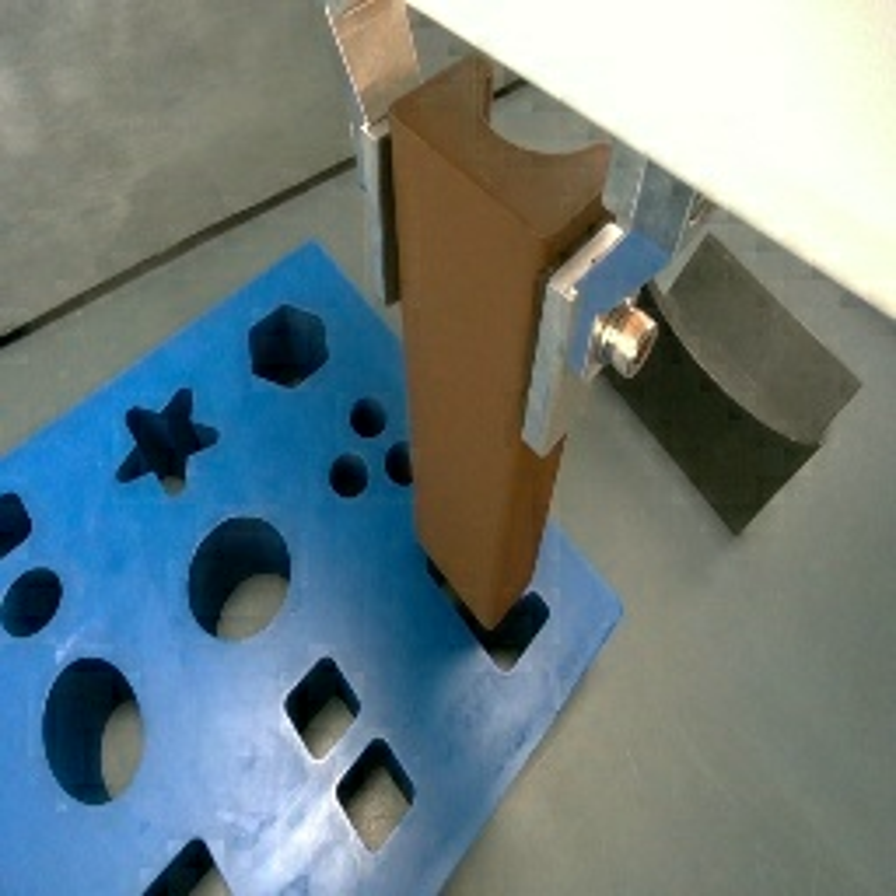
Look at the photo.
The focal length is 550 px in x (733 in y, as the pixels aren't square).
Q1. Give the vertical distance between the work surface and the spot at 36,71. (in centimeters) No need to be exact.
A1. It's 8 centimetres up.

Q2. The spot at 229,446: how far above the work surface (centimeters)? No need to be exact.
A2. Its height is 5 centimetres.

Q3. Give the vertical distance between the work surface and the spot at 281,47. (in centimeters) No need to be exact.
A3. Its height is 6 centimetres.

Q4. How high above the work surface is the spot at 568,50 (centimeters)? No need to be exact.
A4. It's 23 centimetres up.

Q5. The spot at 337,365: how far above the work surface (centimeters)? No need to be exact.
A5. It's 5 centimetres up.

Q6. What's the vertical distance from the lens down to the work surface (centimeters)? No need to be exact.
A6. It's 28 centimetres up.

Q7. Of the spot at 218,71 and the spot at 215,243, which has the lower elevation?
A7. It's the spot at 215,243.

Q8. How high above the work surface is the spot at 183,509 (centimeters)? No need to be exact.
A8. Its height is 5 centimetres.

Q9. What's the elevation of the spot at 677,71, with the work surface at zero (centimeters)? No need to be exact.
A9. It's 24 centimetres up.

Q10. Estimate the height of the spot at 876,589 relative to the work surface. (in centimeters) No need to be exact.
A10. It's 0 centimetres up.

